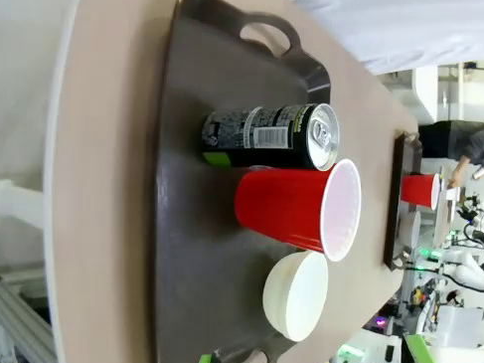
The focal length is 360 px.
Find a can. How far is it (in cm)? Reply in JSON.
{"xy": [295, 136], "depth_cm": 25.1}
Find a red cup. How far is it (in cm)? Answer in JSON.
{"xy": [309, 210], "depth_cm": 30.3}
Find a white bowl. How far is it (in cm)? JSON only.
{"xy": [295, 287], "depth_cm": 39.9}
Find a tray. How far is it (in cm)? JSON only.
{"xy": [214, 265], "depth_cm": 34.5}
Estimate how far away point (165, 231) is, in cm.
28.5
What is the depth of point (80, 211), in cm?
21.6
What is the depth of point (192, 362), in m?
0.33
